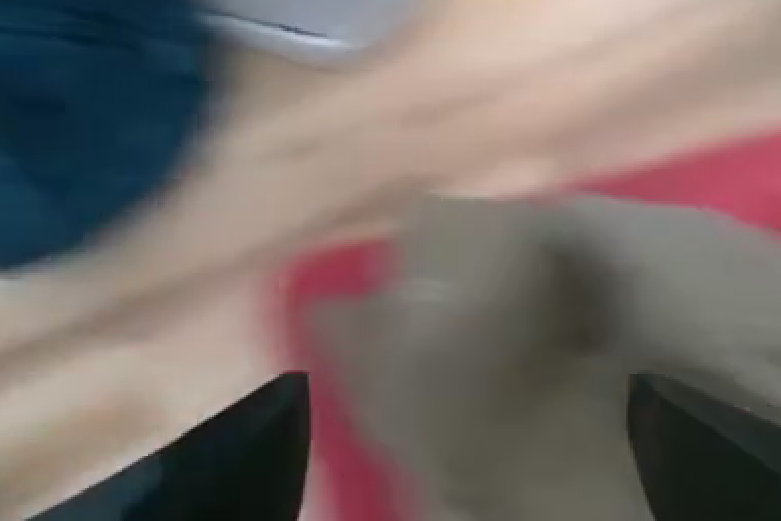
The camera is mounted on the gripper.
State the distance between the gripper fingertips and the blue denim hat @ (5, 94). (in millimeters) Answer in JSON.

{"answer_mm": 287}

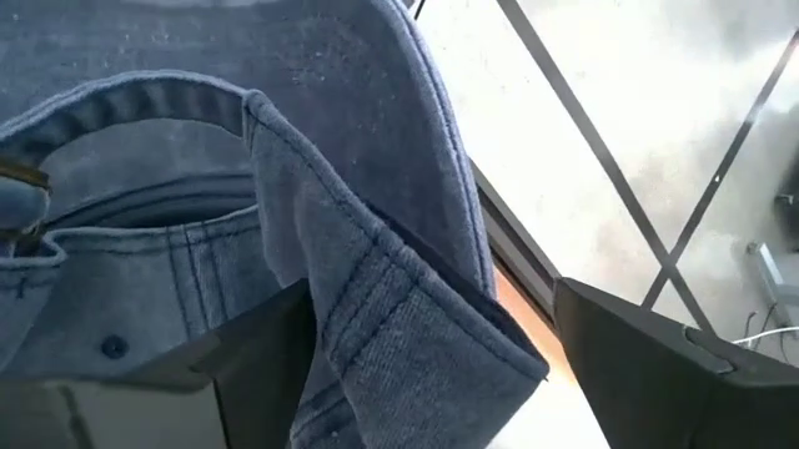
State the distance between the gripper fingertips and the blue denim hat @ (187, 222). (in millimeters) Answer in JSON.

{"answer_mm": 91}

